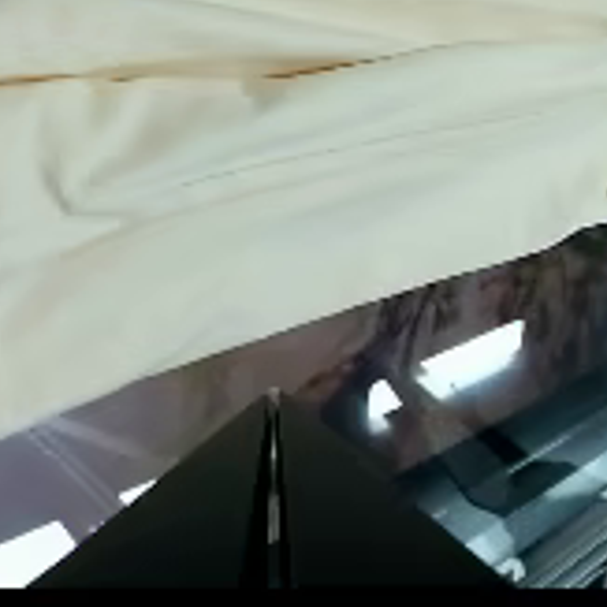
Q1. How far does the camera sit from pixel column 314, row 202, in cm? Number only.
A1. 38.4

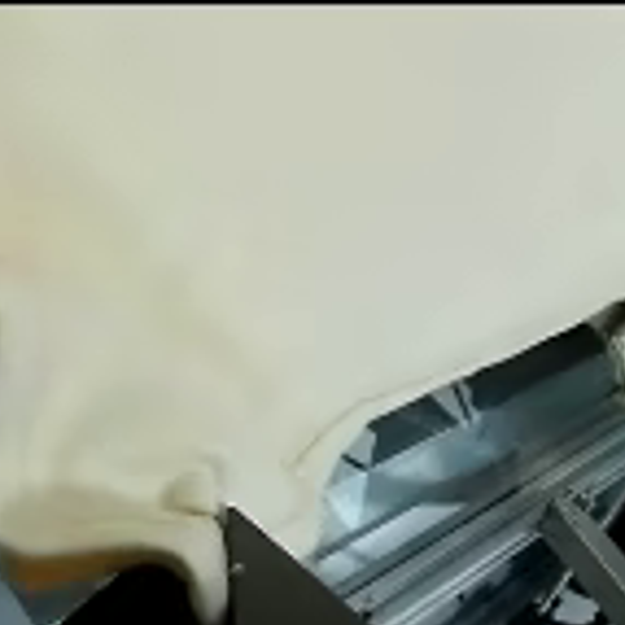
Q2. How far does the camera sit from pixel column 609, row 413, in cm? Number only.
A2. 53.9

